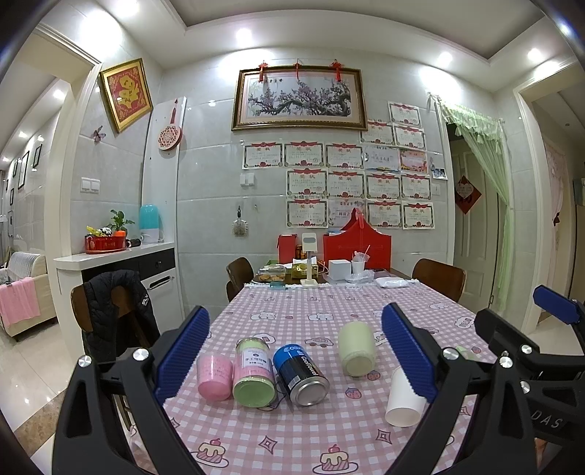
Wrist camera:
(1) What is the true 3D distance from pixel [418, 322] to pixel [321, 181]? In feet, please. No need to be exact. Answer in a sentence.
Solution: The Euclidean distance from pixel [418, 322] to pixel [321, 181] measures 4 ft.
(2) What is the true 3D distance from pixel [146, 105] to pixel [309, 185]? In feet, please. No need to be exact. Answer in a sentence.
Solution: The Euclidean distance from pixel [146, 105] to pixel [309, 185] measures 5 ft.
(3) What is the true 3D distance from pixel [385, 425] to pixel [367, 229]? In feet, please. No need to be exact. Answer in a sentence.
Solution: The Euclidean distance from pixel [385, 425] to pixel [367, 229] measures 4 ft.
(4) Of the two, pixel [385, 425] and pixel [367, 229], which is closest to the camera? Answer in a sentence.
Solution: Of pixel [385, 425] and pixel [367, 229], nearest the camera position is pixel [385, 425].
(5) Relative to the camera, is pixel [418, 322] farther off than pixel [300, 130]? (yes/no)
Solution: no
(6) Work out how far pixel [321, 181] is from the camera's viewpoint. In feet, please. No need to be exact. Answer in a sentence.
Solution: Looking through the camera, pixel [321, 181] is about 5 ft away.
